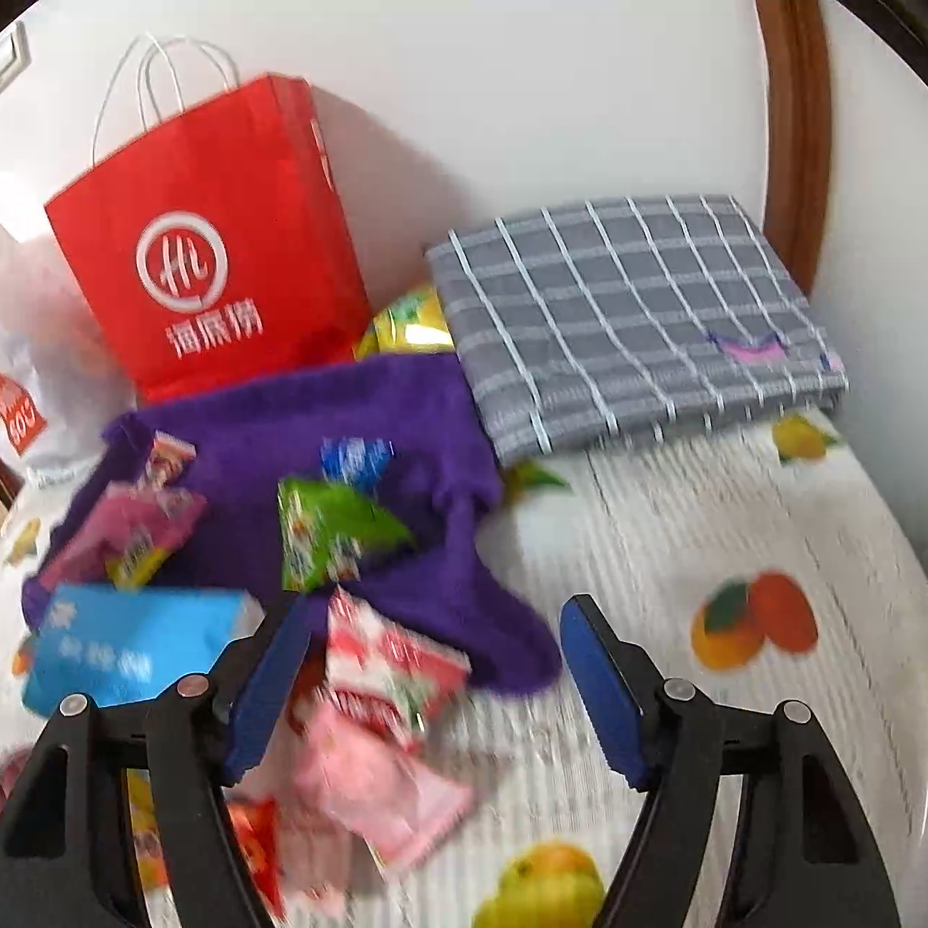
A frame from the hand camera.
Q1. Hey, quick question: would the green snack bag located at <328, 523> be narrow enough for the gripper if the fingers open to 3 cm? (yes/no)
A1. no

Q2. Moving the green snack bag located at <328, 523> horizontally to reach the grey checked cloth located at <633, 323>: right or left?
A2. right

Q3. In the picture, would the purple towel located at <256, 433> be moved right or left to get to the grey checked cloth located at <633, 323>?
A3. right

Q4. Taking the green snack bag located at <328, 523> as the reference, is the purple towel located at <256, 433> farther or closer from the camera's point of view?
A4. farther

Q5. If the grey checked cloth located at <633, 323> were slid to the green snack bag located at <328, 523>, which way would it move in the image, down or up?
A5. down

